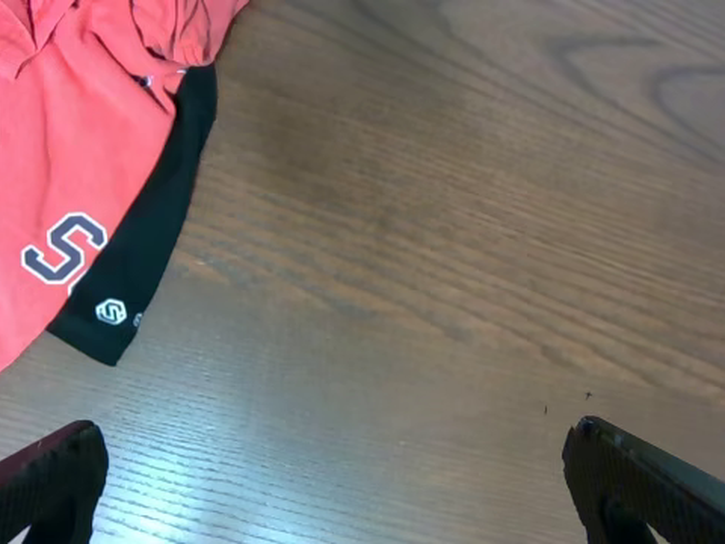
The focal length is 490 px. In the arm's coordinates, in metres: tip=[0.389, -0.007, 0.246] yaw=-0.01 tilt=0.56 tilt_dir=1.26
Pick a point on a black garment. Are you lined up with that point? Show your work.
Black garment: pixel (100, 315)
Spot straight below the gripper: (269, 348)
Gap right in the image: about -0.112 m
Gap up in the image: about 0.022 m
Image right, in the arm's axes = (cos(yaw), sin(yaw)) = (cos(-0.01), sin(-0.01)) = (1.000, -0.010)
Image up, in the arm's axes = (-sin(yaw), cos(yaw)) = (0.010, 1.000)
Move = gap right * image right + gap up * image up = -0.112 * (1.000, -0.010) + 0.022 * (0.010, 1.000) = (-0.112, 0.023) m
Goal = tip + move = (0.389, -0.007) + (-0.112, 0.023) = (0.277, 0.016) m
Length of the move = sqrt((-0.112)^2 + 0.023^2) = 0.114 m
Lined up (within 0.02 m)? 0.114 >= 0.02, so no
